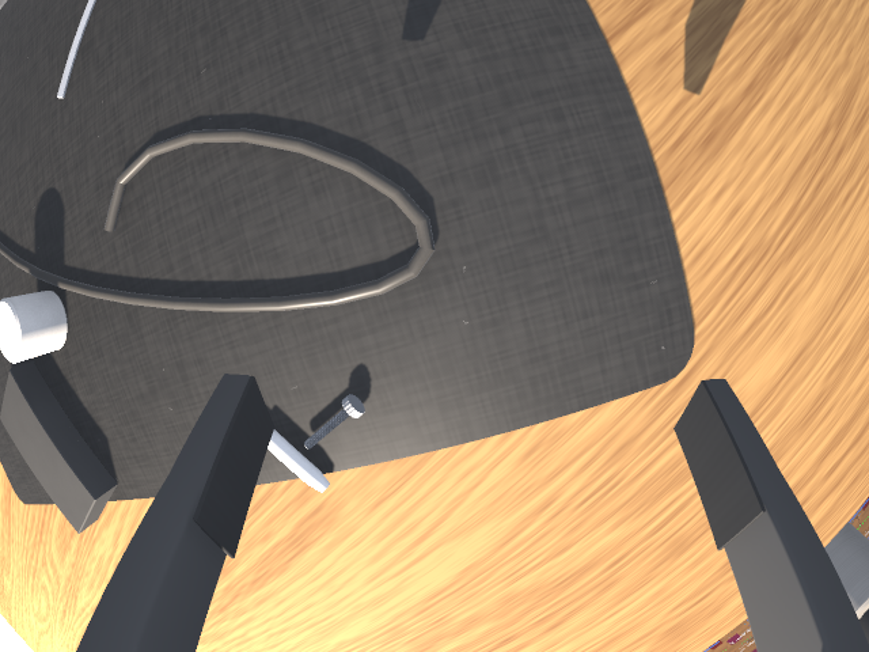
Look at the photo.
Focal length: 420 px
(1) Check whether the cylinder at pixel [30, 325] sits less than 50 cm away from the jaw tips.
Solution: yep
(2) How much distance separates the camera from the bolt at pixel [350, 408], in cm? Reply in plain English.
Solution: Maybe 16 cm.
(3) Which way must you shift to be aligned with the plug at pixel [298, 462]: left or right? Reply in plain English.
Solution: Left for the plug at pixel [298, 462].
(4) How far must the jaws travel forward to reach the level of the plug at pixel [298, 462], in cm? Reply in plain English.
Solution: Around 4 cm forward.
